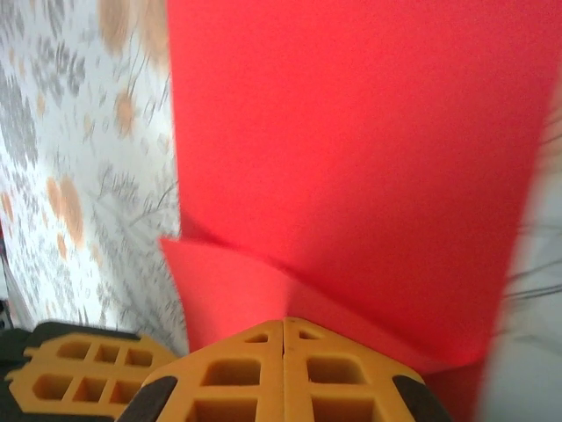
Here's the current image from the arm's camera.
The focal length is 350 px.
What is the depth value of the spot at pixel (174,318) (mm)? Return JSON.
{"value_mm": 147}
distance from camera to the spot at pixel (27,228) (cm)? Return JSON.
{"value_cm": 36.2}
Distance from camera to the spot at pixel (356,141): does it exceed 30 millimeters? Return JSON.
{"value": true}
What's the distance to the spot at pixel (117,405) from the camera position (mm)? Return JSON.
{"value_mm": 110}
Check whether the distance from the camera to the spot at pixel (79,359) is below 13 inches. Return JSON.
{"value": true}
